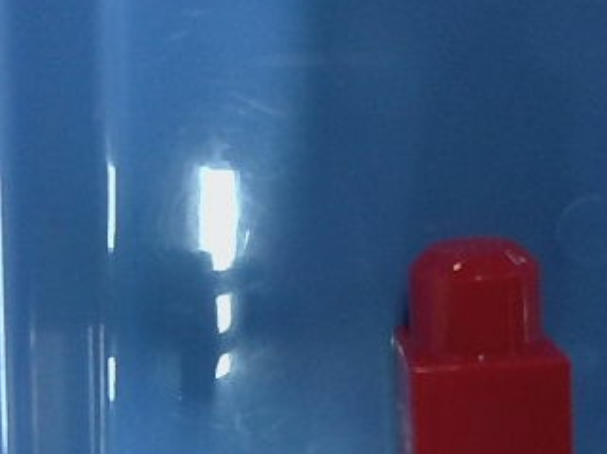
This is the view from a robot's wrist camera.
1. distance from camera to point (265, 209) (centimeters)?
about 17.2 cm
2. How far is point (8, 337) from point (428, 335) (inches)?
about 3.1 in
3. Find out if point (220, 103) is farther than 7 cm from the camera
yep
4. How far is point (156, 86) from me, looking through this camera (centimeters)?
about 16.8 cm
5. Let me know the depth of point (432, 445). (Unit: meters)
about 0.153 m
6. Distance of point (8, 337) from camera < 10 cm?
nope
